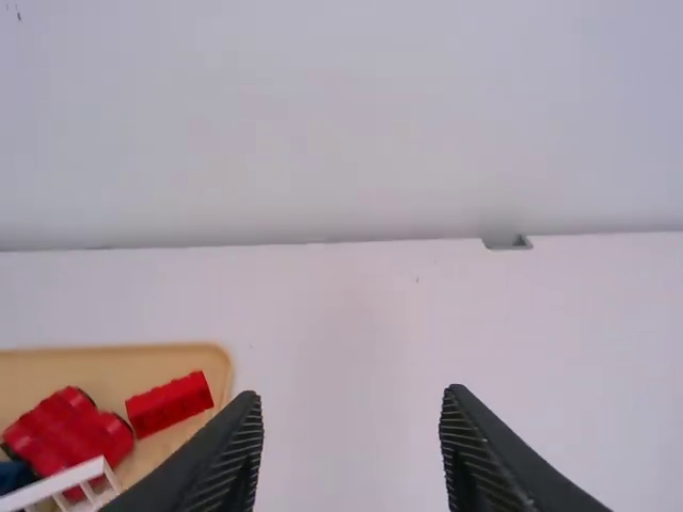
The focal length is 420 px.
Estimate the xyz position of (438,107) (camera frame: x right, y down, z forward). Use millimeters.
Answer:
(106, -186, 505)

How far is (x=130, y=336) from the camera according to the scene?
44.0 cm

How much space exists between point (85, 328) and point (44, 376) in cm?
6.5

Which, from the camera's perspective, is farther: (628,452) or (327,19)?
(327,19)

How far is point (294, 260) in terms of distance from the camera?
1.798 feet

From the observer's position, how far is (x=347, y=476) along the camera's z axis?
324mm

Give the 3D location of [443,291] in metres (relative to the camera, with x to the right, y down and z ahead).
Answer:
(0.111, 0.038, 0.501)

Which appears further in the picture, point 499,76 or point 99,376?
point 499,76

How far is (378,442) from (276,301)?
20.4 centimetres

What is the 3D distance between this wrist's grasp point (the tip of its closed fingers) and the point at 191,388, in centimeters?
29.7

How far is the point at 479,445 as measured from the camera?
6.8 centimetres

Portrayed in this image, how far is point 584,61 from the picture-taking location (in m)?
0.481

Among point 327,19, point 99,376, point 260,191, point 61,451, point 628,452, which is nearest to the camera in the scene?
point 61,451

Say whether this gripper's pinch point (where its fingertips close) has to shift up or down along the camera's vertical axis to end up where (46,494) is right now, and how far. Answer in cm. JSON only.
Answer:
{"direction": "down", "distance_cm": 11.7}

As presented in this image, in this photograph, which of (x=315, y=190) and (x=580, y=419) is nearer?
(x=580, y=419)

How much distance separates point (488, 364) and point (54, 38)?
1.843 ft

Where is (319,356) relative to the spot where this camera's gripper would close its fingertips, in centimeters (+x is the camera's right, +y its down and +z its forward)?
(-3.2, 6.3, 32.4)

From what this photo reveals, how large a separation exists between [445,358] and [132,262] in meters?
0.411

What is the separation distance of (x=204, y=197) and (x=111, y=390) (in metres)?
0.271

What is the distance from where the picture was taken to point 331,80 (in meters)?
0.481

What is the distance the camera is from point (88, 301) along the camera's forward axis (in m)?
0.484

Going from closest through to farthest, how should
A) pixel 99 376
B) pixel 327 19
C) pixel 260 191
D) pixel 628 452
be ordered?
pixel 628 452, pixel 99 376, pixel 327 19, pixel 260 191

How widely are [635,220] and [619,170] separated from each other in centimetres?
9.9

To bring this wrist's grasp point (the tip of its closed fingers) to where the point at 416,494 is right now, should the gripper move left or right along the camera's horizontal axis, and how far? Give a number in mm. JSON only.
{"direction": "right", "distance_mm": 50}

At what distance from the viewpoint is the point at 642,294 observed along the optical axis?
19.50 inches

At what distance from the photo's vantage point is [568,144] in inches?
21.29

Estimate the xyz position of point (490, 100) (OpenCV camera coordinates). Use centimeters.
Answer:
(17.0, -19.4, 50.4)
